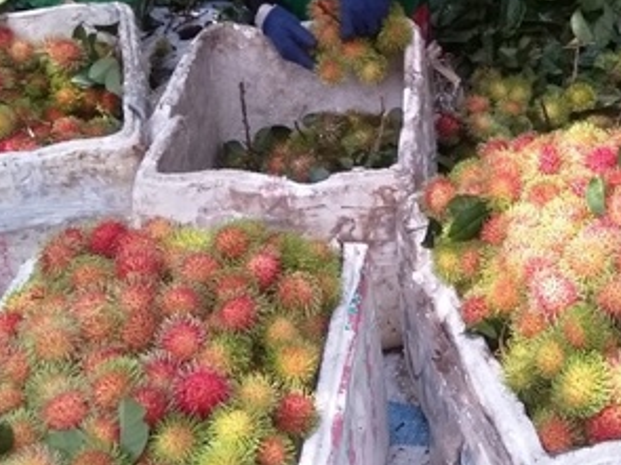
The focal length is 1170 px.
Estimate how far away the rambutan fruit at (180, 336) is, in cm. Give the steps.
Edges: (158, 339), (206, 339)
Real span ≈ 5.9 cm
Span in the image = 206 − 158 = 48 px
Depth = focal length × real span / span in the image = 1170 × 5.9 / 48 = 143.8 cm
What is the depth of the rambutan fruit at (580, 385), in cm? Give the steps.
Edges: (580, 353), (580, 419)
Real span ≈ 7.7 cm
Span in the image = 419 − 353 = 66 px
Depth = focal length × real span / span in the image = 1170 × 7.7 / 66 = 136.5 cm
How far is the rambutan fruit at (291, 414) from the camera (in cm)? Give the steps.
Edges: (294, 389), (294, 439)
Real span ≈ 5.9 cm
Span in the image = 439 − 389 = 50 px
Depth = focal length × real span / span in the image = 1170 × 5.9 / 50 = 138.1 cm
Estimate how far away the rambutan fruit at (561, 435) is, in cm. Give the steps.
Edges: (548, 409), (567, 451)
Real span ≈ 5.4 cm
Span in the image = √((567 − 548)² + (451 − 409)²) = 46 px
Depth = focal length × real span / span in the image = 1170 × 5.4 / 46 = 137.3 cm
